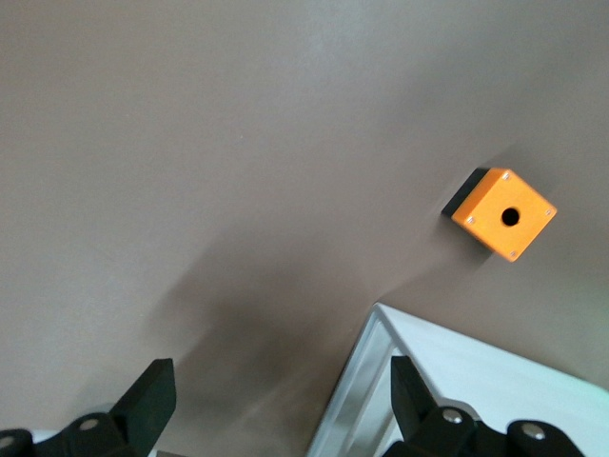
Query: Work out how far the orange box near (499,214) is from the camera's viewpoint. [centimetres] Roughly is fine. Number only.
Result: 39
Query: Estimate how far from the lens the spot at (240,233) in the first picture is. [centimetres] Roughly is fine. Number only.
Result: 45
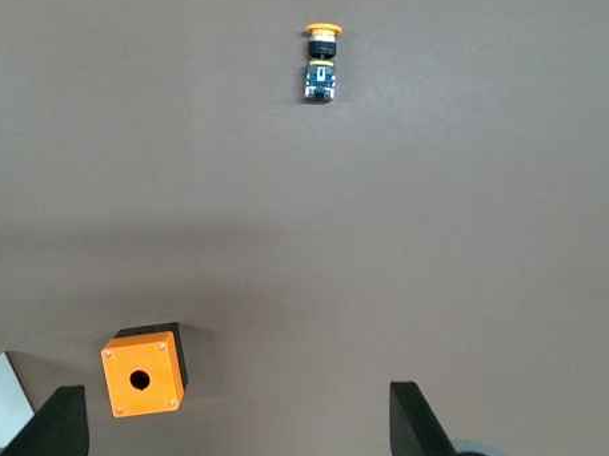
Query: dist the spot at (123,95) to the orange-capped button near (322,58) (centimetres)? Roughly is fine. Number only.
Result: 22
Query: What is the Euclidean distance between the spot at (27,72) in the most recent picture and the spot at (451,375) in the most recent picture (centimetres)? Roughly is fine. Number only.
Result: 60
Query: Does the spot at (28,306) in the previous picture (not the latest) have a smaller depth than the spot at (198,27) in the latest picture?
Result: Yes.
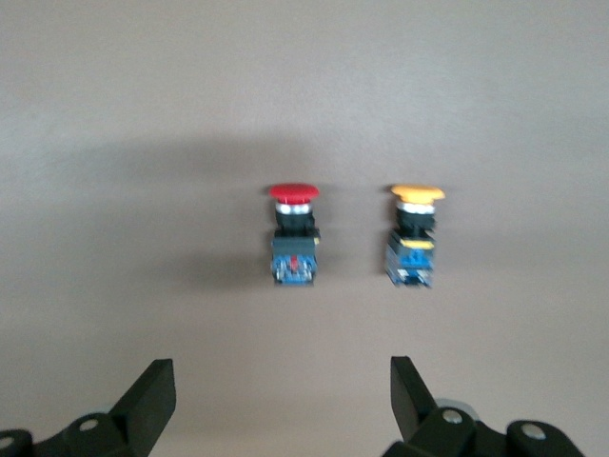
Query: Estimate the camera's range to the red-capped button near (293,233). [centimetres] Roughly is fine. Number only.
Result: 29
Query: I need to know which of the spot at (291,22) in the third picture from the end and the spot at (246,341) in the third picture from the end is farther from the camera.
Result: spot at (246,341) in the third picture from the end
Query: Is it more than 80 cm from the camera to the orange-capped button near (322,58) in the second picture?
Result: No.
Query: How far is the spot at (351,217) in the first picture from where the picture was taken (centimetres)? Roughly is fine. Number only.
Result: 45
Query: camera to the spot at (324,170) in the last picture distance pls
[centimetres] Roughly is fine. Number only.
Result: 30
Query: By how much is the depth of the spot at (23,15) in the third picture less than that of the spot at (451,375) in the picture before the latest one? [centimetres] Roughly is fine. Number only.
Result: 35
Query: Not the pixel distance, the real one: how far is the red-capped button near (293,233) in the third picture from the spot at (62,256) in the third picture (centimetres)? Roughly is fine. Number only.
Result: 20
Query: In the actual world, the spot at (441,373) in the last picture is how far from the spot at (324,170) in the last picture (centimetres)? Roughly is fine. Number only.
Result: 22
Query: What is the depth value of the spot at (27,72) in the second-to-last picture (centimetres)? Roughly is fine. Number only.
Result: 55
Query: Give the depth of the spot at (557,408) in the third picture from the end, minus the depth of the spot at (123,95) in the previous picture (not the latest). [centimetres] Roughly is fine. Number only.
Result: -20
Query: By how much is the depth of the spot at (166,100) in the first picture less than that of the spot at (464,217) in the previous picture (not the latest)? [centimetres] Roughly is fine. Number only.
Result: 18
